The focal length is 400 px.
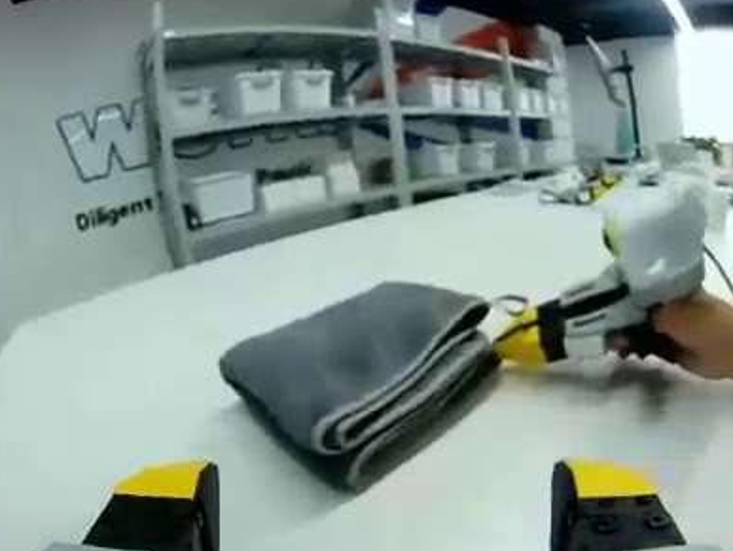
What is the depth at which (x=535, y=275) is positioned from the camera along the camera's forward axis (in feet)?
1.76

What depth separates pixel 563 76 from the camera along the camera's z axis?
4.40 m

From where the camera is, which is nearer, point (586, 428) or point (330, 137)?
point (586, 428)

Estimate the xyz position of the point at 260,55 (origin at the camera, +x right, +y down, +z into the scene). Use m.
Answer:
(-0.744, -1.530, 2.436)

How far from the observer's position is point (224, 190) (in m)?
2.23

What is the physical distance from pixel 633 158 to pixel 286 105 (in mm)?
1953

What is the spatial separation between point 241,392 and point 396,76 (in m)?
3.58

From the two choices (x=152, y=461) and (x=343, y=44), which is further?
(x=343, y=44)

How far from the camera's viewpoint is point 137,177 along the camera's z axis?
2204 mm

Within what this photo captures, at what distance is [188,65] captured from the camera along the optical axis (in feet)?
7.28

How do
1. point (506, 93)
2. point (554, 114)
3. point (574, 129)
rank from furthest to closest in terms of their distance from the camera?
1. point (574, 129)
2. point (554, 114)
3. point (506, 93)

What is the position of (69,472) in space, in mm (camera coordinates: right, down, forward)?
(-244, 157, 231)

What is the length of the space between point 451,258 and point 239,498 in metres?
0.53

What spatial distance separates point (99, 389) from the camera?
368mm

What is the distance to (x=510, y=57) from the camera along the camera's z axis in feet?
11.02

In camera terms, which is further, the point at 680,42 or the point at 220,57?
the point at 680,42

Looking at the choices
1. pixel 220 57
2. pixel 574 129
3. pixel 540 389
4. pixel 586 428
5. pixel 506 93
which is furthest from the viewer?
pixel 574 129

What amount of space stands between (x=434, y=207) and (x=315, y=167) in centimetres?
191.5

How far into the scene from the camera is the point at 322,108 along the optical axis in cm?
222.9

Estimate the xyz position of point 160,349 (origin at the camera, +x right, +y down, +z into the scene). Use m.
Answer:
(-0.264, 0.092, 0.460)

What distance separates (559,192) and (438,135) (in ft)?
9.56

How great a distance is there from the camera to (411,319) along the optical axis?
30.7 centimetres

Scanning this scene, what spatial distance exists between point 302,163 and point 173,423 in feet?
9.20
